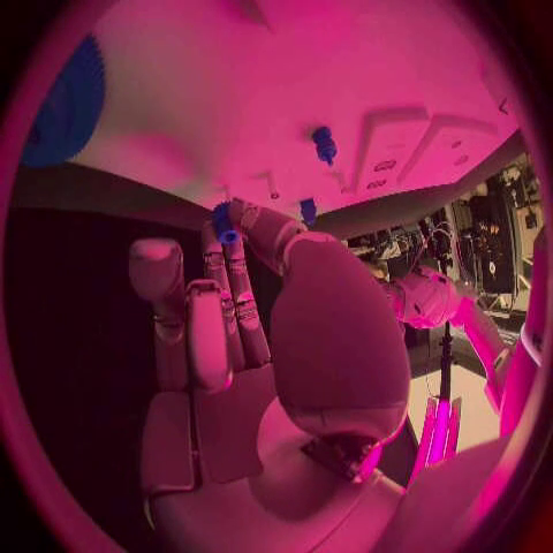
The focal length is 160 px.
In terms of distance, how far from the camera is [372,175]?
0.435 feet

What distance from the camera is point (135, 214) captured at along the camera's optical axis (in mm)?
132

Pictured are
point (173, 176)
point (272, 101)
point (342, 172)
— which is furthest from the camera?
point (342, 172)

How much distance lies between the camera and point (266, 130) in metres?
0.083

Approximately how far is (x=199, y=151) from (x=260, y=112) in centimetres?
4.5

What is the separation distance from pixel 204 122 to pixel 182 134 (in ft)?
0.049

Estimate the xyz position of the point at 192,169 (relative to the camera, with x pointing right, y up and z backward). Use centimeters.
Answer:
(-6.0, 6.5, -9.9)

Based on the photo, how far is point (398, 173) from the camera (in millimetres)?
128

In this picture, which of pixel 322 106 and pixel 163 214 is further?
pixel 163 214

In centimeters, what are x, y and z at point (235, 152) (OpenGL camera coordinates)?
(-2.6, 7.1, -9.6)

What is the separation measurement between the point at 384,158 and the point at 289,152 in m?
0.088

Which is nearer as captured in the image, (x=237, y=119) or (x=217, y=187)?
(x=237, y=119)

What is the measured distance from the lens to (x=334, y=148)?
87 mm

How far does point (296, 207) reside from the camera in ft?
0.687

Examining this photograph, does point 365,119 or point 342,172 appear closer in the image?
point 365,119

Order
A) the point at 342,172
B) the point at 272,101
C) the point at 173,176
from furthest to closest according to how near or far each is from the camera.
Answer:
the point at 342,172 → the point at 173,176 → the point at 272,101

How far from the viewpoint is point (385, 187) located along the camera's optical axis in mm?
160

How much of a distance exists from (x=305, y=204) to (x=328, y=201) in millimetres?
43

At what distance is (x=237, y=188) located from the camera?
0.138 meters

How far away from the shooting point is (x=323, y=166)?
0.127m

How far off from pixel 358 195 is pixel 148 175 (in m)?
0.236

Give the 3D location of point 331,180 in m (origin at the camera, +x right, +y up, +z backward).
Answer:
(0.065, 0.085, -0.152)

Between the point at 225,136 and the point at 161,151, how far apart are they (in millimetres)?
42
